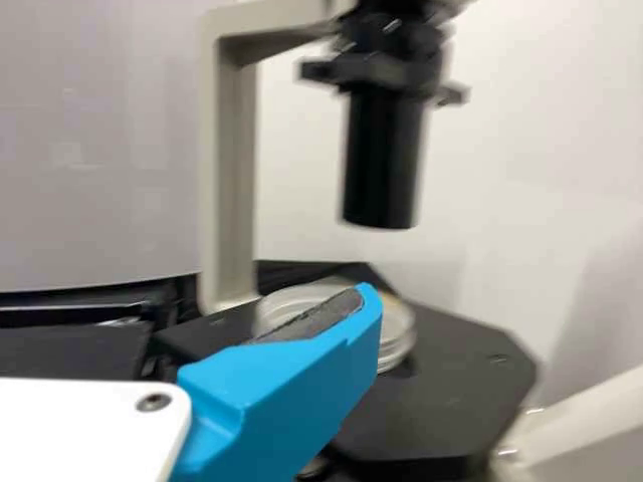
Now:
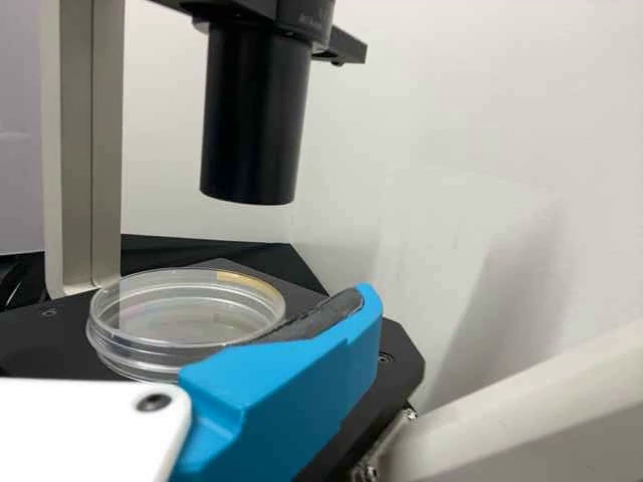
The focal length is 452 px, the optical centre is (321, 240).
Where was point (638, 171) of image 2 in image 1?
out of view
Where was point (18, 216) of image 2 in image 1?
[168, 245]
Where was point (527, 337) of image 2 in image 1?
[630, 344]
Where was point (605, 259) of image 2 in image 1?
out of view
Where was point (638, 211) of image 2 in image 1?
out of view
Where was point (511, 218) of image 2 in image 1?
[607, 229]
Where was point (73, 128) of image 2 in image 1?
[224, 174]
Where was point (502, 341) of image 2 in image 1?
[604, 348]
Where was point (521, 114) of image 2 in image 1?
[611, 131]
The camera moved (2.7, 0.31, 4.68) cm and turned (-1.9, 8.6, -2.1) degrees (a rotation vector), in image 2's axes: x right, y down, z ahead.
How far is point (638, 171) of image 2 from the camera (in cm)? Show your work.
Match in image 1: out of view, so can't triangulate
Depth by eye ~ 26.7 cm
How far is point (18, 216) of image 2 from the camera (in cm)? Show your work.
Match in image 1: (168, 245)
Lens distortion: small
Without the rotation = (168, 245) rotated by (1.9, -8.6, 2.1) degrees = (88, 223)
Shift in x = 88 - 18 = 70 px
Pixels from centre = 88 - 321 = -233 px
Depth = (focal length * move right - pixels from centre * move ahead) / shift = (452 * 2.7 - (-233) * 4.68) / 70 = (1220.4 - (-1090.44)) / 70 = 2310.84 / 70 = 33.0 cm
